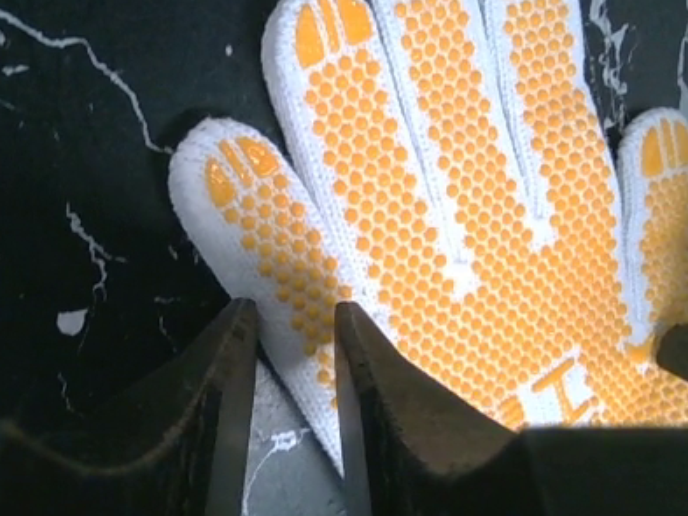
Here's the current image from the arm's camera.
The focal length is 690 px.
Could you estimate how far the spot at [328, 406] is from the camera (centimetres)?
15.9 centimetres

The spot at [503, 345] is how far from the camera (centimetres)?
18.2 centimetres

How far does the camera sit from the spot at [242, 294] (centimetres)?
14.6 centimetres

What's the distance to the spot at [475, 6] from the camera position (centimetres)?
16.0 centimetres

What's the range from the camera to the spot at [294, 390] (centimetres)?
15.6 centimetres

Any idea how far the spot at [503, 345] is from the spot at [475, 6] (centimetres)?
8.5 centimetres

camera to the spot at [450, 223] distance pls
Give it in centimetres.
16.6 centimetres

